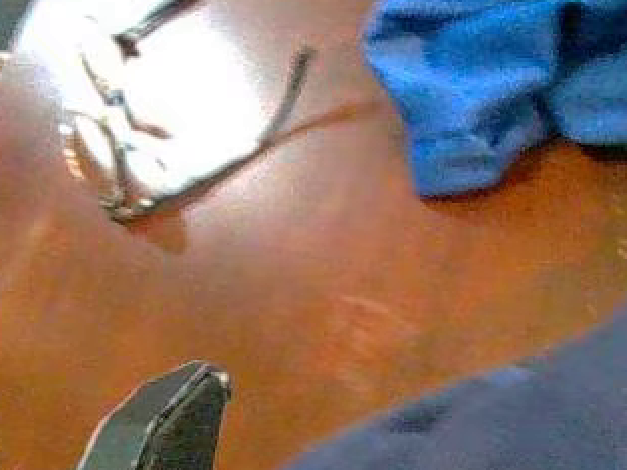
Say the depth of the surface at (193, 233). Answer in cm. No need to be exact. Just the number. 38
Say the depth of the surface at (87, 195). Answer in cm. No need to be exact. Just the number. 44
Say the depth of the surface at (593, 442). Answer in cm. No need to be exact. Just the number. 16
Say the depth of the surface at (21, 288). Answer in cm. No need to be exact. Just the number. 44
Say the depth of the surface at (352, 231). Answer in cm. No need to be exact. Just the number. 32
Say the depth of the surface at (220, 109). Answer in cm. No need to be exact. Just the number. 41
